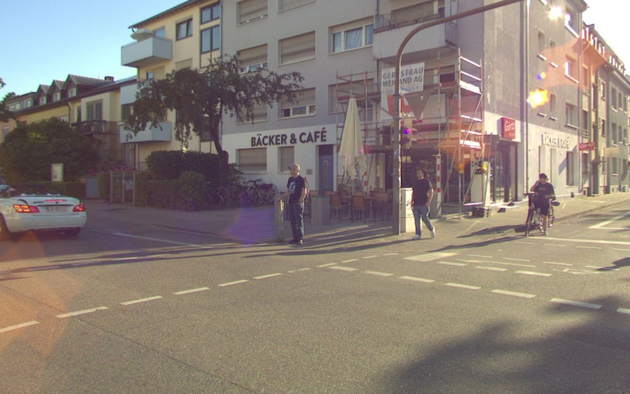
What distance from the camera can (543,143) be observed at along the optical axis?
24260mm

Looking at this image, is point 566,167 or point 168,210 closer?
point 168,210

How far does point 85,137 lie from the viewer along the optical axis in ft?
112

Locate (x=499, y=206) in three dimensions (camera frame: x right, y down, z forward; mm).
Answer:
(7420, 354, 19418)

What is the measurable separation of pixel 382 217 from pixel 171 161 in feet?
34.7

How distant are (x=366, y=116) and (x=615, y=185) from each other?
96.8 ft

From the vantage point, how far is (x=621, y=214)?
19.7 metres

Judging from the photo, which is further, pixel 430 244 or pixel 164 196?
pixel 164 196

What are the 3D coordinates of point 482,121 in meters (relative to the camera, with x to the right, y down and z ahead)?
(6.33, -2.77, 18.03)

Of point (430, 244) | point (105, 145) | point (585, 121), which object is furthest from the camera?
point (105, 145)

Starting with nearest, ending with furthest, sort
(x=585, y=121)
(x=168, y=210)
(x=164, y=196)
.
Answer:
(x=168, y=210) < (x=164, y=196) < (x=585, y=121)

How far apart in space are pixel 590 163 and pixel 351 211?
78.5 feet

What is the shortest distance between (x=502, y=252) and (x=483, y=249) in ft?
1.48

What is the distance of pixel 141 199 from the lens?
20.9 meters

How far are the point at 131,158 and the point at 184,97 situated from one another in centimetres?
2030

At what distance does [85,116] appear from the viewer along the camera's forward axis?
3877cm

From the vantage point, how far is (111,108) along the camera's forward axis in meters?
36.4

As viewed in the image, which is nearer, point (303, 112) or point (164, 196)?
point (164, 196)

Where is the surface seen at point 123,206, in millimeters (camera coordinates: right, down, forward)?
(-8575, 383, 21039)

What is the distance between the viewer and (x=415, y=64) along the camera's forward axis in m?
17.2

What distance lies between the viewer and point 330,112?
22889mm

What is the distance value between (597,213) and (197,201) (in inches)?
663

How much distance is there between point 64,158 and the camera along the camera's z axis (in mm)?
30793
